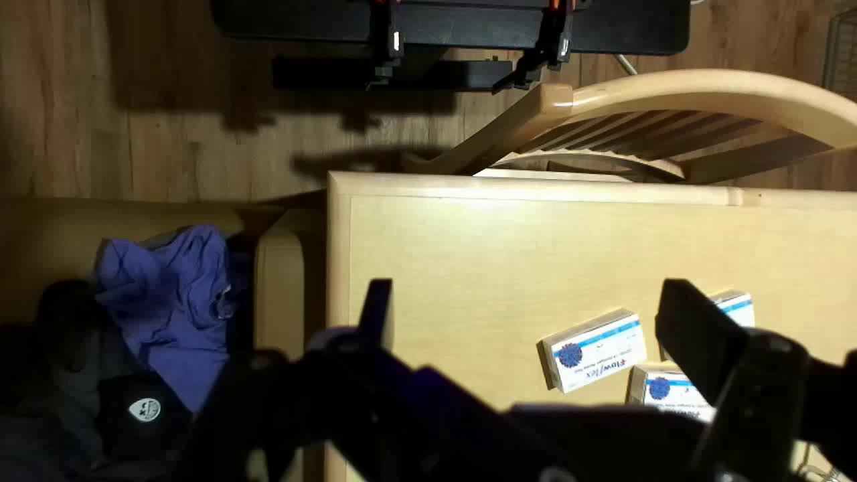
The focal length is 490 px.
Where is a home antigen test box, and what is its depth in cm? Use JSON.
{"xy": [596, 349], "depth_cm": 60.2}
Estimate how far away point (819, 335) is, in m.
0.723
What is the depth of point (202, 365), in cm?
67.4
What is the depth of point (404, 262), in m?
0.566
